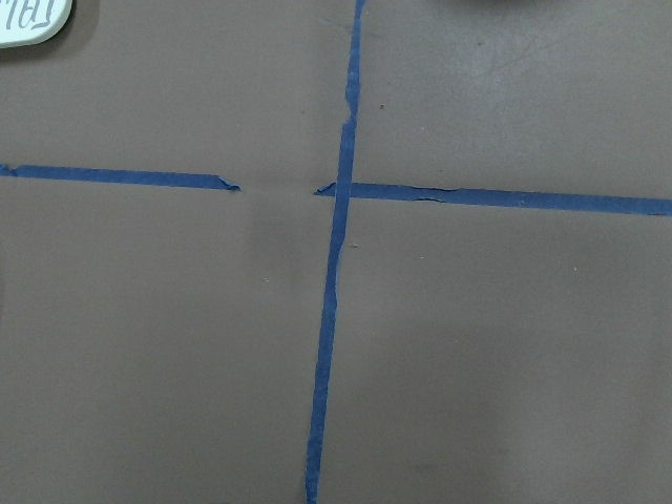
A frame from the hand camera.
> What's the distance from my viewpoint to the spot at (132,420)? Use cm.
34.3 cm
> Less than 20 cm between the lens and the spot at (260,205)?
nope
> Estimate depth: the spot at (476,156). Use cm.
31.1 cm
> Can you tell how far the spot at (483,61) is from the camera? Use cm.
31.4 cm
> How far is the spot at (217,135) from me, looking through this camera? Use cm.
34.5 cm
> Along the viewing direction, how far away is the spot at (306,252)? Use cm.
32.8 cm
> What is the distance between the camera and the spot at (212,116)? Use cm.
34.7 cm
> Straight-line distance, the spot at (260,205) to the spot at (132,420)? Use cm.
17.7 cm
